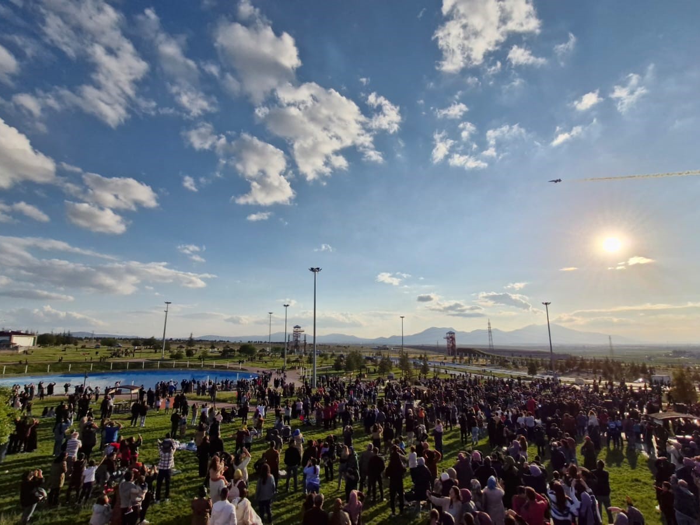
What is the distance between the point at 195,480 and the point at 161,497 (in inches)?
60.7

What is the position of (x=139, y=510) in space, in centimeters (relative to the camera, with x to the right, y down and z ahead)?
(-442, 521, 784)

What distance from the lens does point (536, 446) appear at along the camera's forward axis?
56.9 feet

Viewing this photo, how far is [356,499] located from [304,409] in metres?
16.2

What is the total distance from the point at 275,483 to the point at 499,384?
30.3m

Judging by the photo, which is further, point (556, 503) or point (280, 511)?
point (280, 511)

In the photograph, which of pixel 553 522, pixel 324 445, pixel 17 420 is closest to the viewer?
pixel 553 522

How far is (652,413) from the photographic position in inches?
853

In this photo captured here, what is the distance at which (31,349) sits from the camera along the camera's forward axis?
2600 inches

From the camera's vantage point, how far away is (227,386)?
115ft

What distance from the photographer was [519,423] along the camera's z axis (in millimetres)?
18119

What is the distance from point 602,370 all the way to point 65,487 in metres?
64.3

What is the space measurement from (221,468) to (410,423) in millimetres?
10435

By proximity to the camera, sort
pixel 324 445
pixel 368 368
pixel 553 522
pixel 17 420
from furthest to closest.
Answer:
pixel 368 368 → pixel 17 420 → pixel 324 445 → pixel 553 522

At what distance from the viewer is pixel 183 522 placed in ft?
30.5

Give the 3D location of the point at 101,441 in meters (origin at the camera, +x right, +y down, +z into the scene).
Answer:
(-10.56, 7.61, 15.86)

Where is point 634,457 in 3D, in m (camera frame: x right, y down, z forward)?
(11.65, 8.02, 15.89)

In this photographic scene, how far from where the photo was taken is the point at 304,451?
13.0 meters

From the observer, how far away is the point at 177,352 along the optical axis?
66246mm

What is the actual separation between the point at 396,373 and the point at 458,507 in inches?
1975

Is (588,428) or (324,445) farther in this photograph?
(588,428)

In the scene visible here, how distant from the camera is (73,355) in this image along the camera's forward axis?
59108 millimetres
